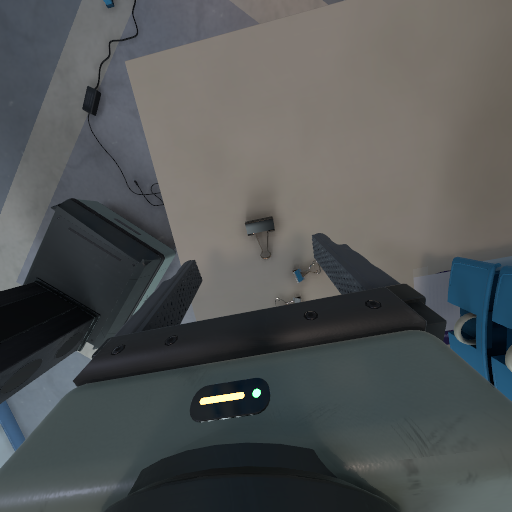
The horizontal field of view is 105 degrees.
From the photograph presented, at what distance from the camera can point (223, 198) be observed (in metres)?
0.290

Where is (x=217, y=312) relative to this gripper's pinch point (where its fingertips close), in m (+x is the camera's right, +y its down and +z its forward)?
(-0.063, 0.092, 0.139)

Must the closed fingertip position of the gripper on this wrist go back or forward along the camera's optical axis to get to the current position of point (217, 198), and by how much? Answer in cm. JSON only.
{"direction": "forward", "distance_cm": 10.5}

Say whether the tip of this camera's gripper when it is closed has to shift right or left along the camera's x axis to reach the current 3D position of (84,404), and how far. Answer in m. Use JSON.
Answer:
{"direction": "left", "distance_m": 0.045}

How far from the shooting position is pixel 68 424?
0.049m

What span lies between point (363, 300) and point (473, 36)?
16.18 inches

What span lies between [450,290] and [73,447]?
0.350m

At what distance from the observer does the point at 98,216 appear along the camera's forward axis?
2.847ft

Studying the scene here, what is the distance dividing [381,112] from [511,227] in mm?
254

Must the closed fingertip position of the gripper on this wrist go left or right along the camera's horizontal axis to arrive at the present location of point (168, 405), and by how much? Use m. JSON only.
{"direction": "left", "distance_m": 0.020}

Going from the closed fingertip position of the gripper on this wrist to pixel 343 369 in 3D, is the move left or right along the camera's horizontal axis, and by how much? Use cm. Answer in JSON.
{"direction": "right", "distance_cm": 2.2}

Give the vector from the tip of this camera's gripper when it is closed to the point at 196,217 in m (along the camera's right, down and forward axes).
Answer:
(-0.090, -0.061, 0.111)

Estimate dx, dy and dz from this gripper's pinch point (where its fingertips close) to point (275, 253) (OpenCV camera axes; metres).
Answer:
(0.032, -0.007, 0.117)

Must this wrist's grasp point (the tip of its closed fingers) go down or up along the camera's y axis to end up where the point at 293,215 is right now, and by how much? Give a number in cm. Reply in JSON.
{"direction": "up", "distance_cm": 6.3}

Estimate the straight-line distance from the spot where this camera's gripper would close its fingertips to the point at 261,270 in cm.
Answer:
12.5

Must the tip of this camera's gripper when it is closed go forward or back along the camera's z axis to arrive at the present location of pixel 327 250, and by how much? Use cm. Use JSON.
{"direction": "back", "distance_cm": 4.7}

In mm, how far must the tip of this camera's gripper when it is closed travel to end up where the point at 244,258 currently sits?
122

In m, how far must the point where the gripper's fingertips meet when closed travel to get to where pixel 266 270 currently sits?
0.126

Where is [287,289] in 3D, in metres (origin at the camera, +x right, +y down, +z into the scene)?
(0.051, 0.054, 0.313)

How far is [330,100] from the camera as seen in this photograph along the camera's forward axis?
26.1 cm
